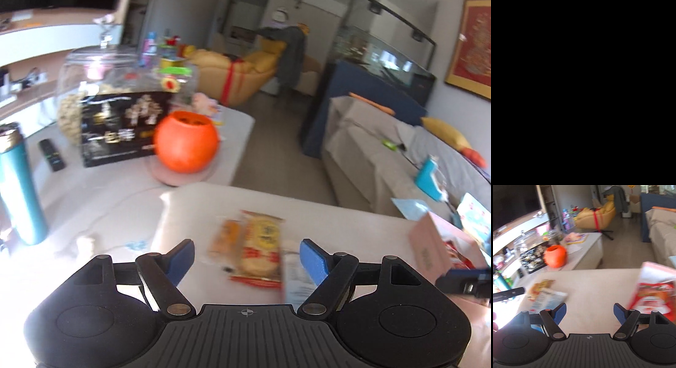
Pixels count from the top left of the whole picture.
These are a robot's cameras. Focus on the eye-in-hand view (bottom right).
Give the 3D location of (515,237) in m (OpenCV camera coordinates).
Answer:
(-1.271, -0.723, 1.537)

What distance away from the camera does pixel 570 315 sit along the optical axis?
0.26m

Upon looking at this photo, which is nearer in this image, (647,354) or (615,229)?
(647,354)

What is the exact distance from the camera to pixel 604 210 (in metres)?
1.51

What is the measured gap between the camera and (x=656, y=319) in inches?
2.73

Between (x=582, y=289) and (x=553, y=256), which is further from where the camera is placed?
(x=553, y=256)

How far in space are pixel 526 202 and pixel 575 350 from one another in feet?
8.06

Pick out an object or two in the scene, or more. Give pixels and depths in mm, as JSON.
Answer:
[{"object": "beige floor", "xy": [625, 245], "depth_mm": 1585}]

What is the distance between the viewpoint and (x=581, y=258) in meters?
0.72

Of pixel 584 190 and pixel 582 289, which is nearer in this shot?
pixel 582 289

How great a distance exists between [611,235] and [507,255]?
2.16 metres

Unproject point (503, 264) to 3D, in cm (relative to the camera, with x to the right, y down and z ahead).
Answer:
(-148.5, -22.4, 148.5)

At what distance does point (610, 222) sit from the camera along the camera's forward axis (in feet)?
5.43

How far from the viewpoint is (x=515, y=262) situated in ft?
5.06

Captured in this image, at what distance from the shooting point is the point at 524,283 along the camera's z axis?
638 millimetres

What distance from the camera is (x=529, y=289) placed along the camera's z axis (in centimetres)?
38.6

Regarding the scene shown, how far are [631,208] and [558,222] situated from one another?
2050mm

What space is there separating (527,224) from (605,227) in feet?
4.91
